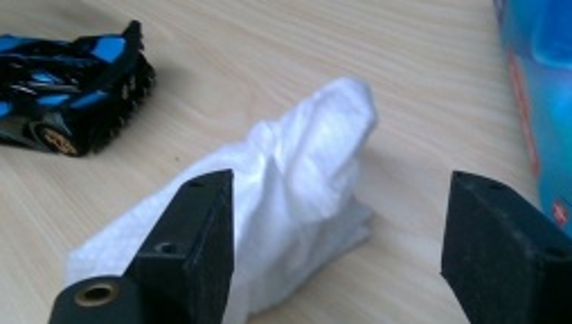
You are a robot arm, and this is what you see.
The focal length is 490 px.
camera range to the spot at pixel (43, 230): 8.4 inches
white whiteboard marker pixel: no white whiteboard marker visible
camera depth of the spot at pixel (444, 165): 7.2 inches
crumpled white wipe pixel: (289, 194)
